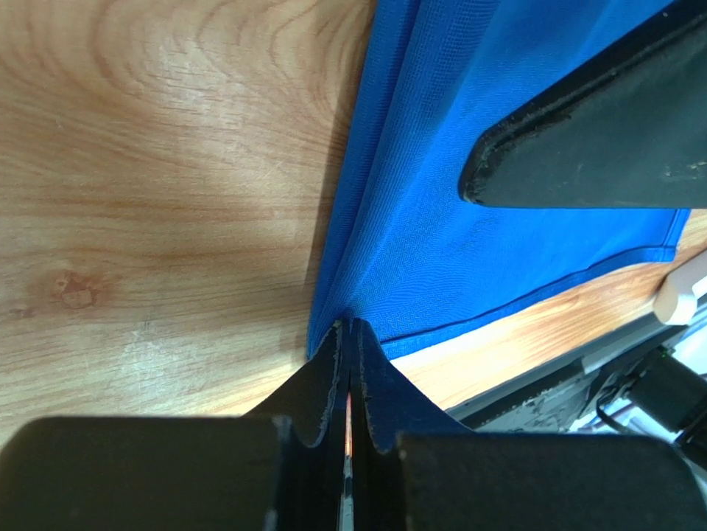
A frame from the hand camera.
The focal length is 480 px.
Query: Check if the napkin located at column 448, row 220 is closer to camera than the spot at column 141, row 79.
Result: no
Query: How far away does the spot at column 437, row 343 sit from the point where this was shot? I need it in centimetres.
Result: 19.9
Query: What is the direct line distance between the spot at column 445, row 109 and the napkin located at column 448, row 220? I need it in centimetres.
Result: 4.2
